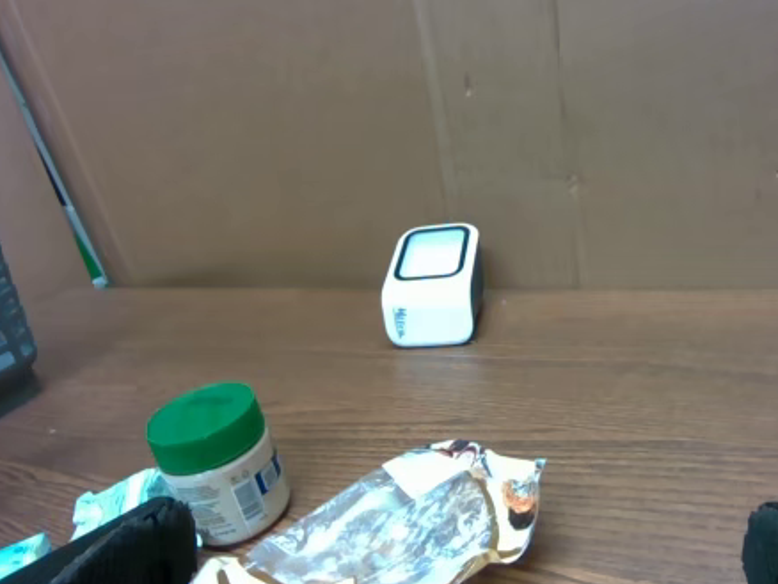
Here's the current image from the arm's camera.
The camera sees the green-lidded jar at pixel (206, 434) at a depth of 32.9 cm.
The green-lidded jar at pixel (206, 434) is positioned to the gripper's left.
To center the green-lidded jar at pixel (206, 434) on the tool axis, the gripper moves 15.4 cm to the left and 12.7 cm down.
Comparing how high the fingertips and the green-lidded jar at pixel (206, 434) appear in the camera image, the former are lower.
